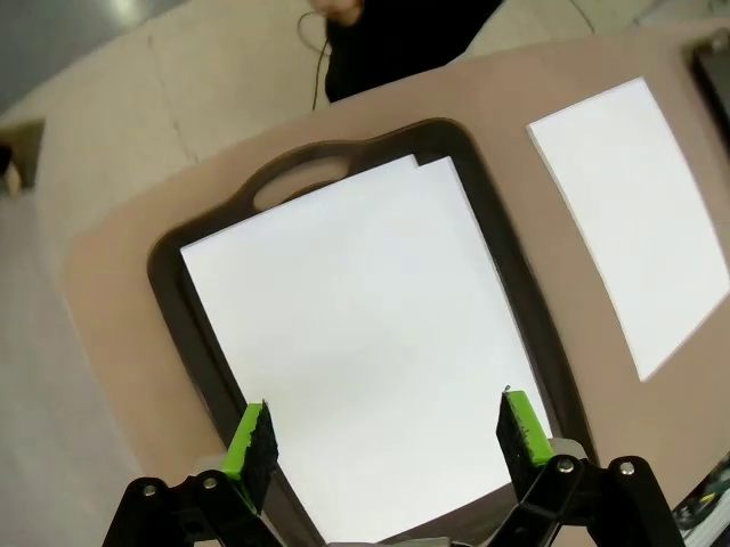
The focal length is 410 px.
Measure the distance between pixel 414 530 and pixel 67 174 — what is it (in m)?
1.530

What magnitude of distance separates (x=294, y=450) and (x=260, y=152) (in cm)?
25.9

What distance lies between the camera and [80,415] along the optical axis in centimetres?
112.1

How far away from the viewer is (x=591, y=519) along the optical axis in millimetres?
87

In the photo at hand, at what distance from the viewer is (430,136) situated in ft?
1.093

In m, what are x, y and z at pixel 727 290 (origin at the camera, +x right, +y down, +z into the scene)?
(0.469, -0.002, 0.395)

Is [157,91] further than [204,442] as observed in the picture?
Yes

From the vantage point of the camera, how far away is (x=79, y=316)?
311mm

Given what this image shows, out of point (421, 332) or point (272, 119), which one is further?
point (272, 119)

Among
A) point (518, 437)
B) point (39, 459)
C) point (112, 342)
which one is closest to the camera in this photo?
point (518, 437)

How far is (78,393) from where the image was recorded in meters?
1.124

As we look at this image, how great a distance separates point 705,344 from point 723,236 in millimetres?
148

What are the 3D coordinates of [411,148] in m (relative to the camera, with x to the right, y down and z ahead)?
(0.035, -0.122, 0.337)

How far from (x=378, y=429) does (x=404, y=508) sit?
0.085 m

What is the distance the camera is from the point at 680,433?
382 millimetres

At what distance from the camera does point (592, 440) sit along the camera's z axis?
0.338 meters

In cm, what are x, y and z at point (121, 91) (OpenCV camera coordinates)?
(-90.6, -72.7, 118.0)

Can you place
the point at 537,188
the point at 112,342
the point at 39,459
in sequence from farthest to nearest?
the point at 39,459 → the point at 537,188 → the point at 112,342

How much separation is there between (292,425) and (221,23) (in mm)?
1500

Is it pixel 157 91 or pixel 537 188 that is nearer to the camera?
pixel 537 188

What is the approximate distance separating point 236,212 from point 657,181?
17.61 inches

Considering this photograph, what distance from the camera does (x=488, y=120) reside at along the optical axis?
356 millimetres

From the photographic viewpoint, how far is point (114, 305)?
1.034 ft
